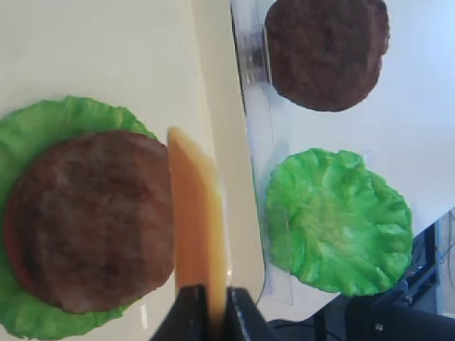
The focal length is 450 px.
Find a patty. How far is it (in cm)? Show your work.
Pixel: (90, 213)
Endpoints: (81, 136), (96, 311)
Size in pixels = √((96 - 81)² + (311 - 136)²) = 176 px
Physical size ≈ 8.2 cm
Distance from the camera = focal length · physical size / size in pixels = 450 · 8.2 / 176 = 21.0 cm
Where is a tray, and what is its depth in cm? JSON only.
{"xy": [157, 57], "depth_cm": 27.4}
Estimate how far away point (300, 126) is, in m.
0.38
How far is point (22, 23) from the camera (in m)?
0.22
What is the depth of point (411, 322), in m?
0.48
